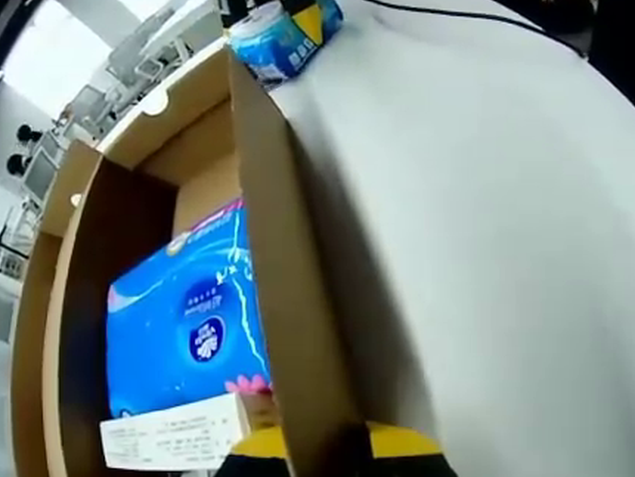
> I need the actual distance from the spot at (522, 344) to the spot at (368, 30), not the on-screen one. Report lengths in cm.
~34.9 cm
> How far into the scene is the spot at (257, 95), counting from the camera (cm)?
Maybe 19.7 cm.
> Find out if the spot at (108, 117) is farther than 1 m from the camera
yep
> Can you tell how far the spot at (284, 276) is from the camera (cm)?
The camera is 11.5 cm from the spot at (284, 276).
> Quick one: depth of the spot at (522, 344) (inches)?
Its depth is about 4.6 in.
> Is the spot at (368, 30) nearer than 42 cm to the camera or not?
yep
